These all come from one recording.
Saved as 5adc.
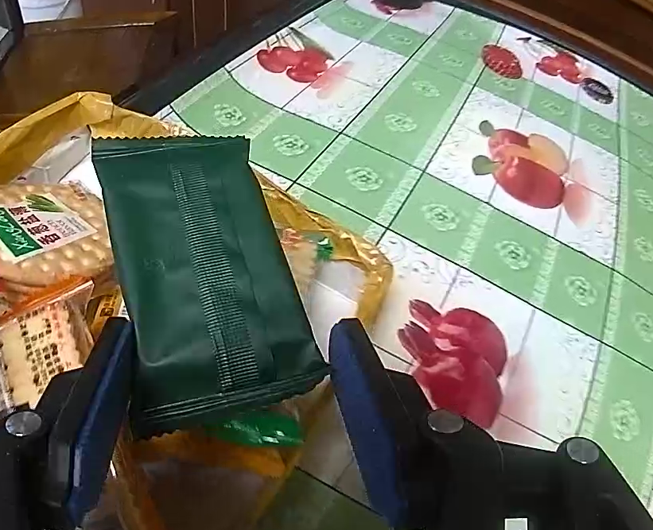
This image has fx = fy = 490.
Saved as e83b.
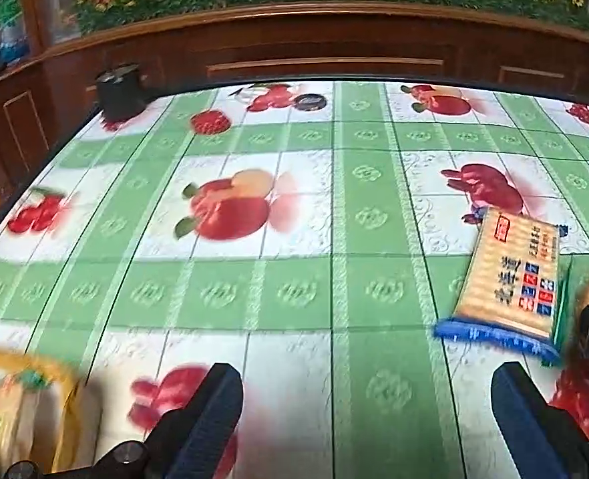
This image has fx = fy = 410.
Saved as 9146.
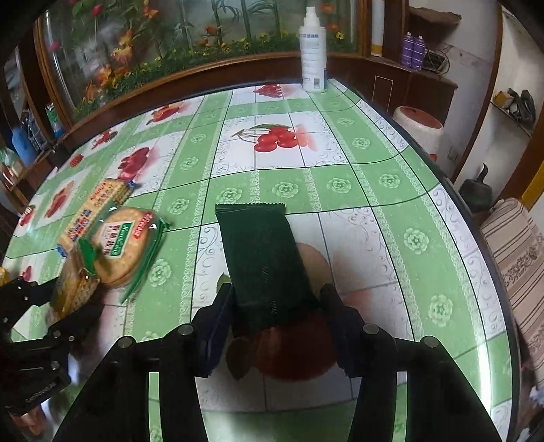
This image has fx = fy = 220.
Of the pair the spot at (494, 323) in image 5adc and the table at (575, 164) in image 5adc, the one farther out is the table at (575, 164) in image 5adc.
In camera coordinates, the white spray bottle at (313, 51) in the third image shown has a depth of 10.8 inches.
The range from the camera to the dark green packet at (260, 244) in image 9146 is 5.2 inches.
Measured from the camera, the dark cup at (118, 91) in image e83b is 17.0 inches away.
